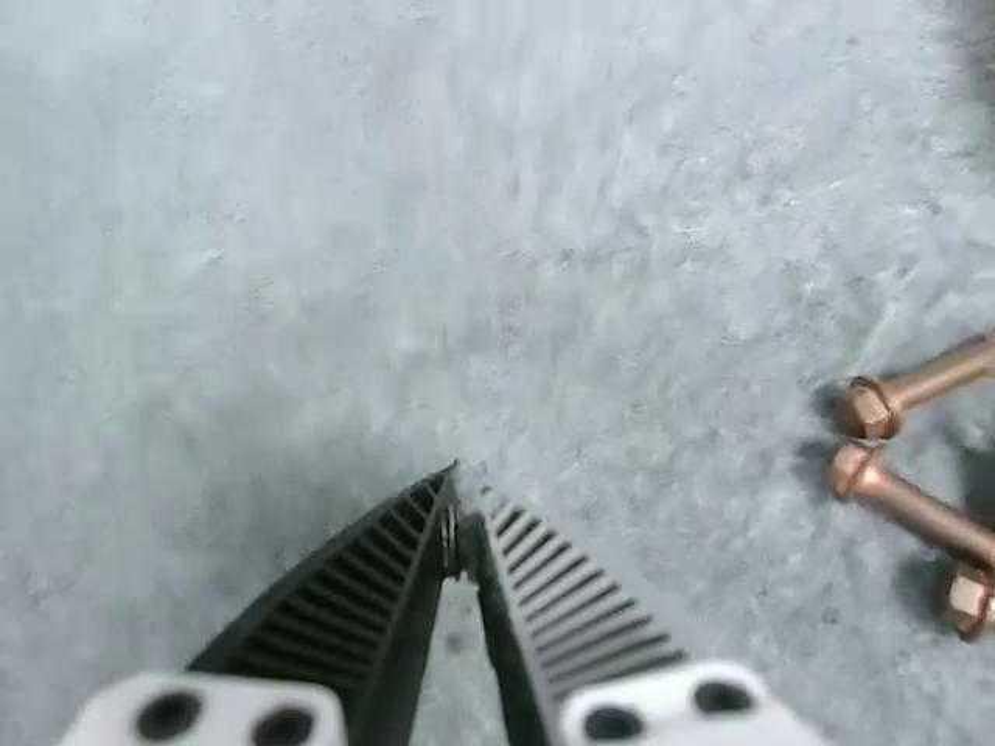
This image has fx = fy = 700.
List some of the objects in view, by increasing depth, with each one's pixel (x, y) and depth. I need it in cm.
1. copper hex bolt: [970, 597]; 17.0 cm
2. copper hex bolt: [854, 471]; 19.1 cm
3. copper hex bolt: [869, 407]; 19.8 cm

